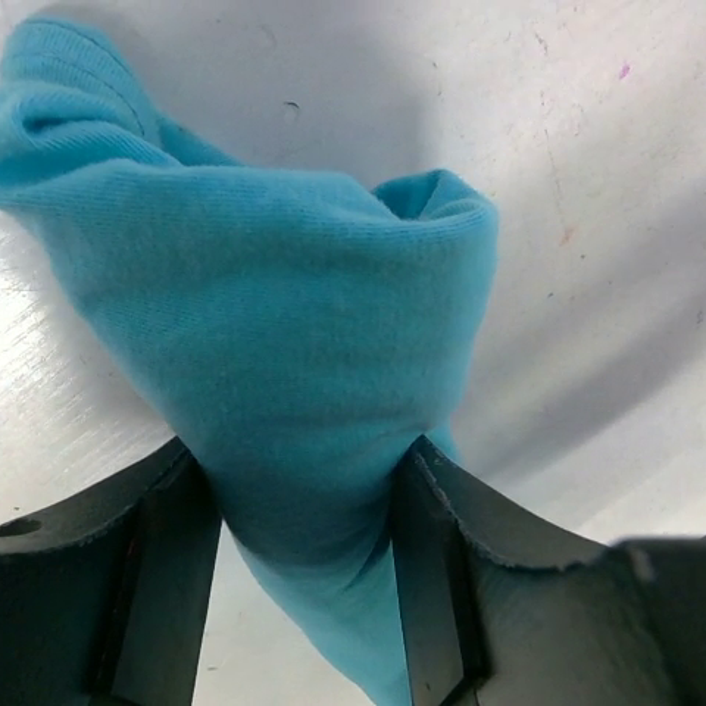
Question: What is the Euclidean distance from the gripper fingertips to the teal cloth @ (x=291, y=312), in mm? No need to be exact. Tell me briefly.
Answer: Approximately 61 mm.

